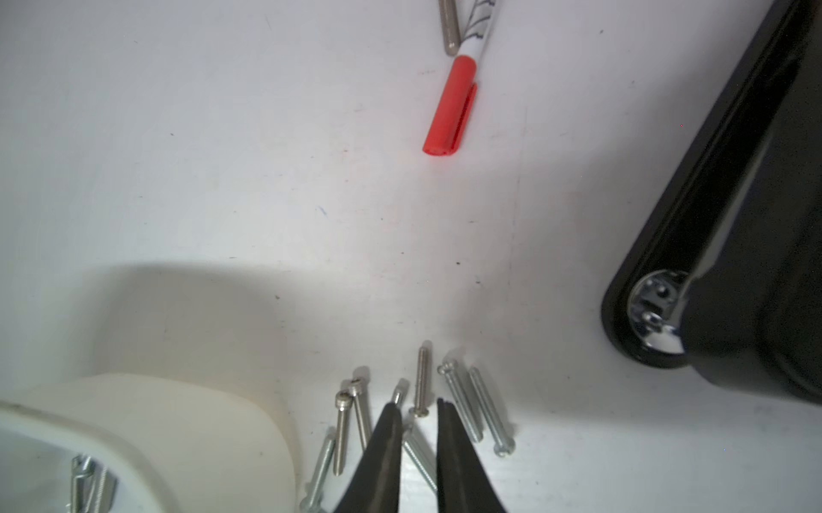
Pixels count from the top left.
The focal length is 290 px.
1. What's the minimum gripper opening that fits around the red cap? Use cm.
Roughly 1.5 cm
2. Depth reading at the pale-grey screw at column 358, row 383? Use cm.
Roughly 13.3 cm
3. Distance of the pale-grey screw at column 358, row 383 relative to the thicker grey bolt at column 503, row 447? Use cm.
Roughly 6.7 cm
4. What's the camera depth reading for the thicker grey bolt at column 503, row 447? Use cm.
Roughly 11.9 cm
